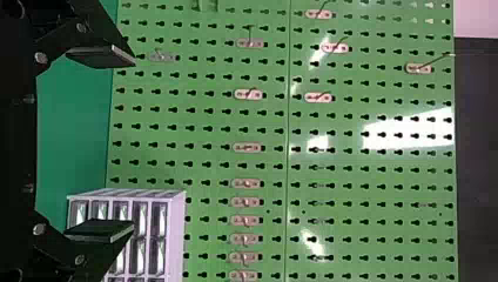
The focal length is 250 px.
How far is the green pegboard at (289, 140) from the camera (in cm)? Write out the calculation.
True size: about 98.6 cm
Endpoints: (109, 140), (452, 140)
Apparent size = 452 - 109 = 343 px
Distance = focal length * true size / apparent size = 250 * 98.6 / 343 = 71.9 cm
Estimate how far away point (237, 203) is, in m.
0.70
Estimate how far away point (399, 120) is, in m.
0.75
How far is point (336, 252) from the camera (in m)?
0.71
